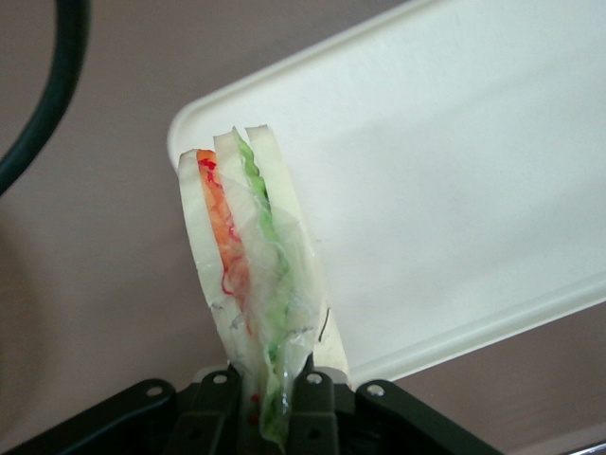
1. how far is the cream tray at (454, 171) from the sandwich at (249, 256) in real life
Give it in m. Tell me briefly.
The distance from the sandwich at (249, 256) to the cream tray at (454, 171) is 0.213 m.
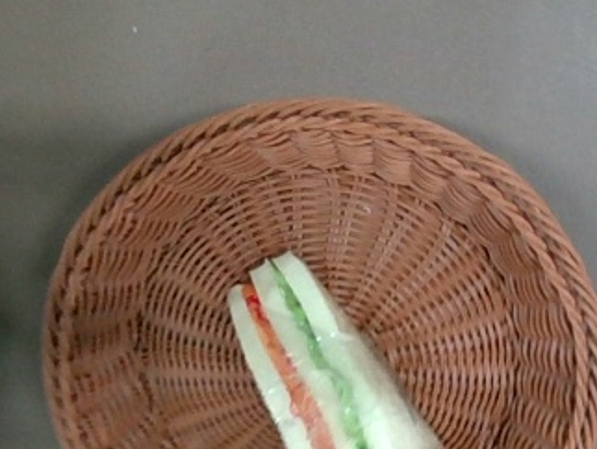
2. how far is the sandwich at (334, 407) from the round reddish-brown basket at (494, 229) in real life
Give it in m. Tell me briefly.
The distance from the round reddish-brown basket at (494, 229) to the sandwich at (334, 407) is 0.121 m.
